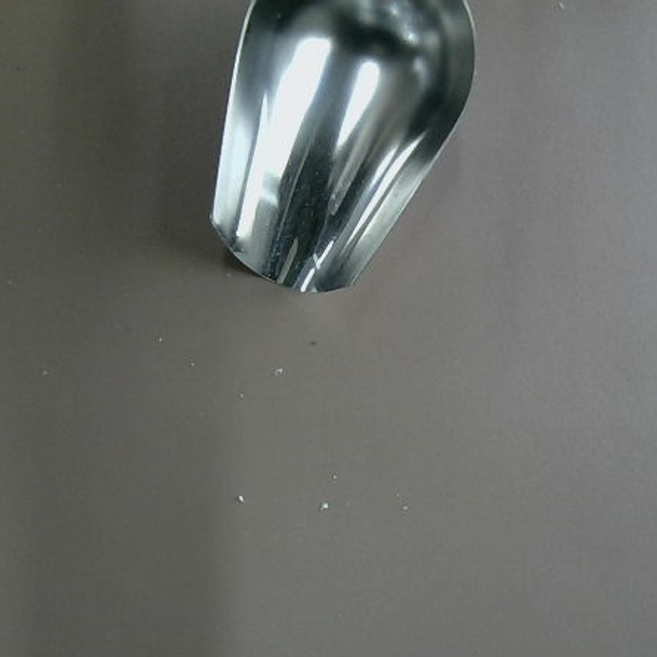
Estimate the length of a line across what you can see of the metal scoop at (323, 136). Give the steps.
Physical size ~ 8.9 cm
Edge pixels: (226, 121), (437, 154)
Size in pixels = sqrt((437 - 226)**2 + (154 - 121)**2) = 214 px
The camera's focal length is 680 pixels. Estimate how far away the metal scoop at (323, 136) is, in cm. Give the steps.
Distance from the camera = focal length * physical size / size in pixels = 680 * 8.9 / 214 = 28.3 cm
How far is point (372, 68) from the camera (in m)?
0.29
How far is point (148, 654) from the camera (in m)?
0.32
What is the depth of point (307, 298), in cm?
32.0
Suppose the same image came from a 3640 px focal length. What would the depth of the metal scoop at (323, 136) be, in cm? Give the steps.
Distance from the camera = focal length * physical size / size in pixels = 3640 * 8.9 / 214 = 151.4 cm
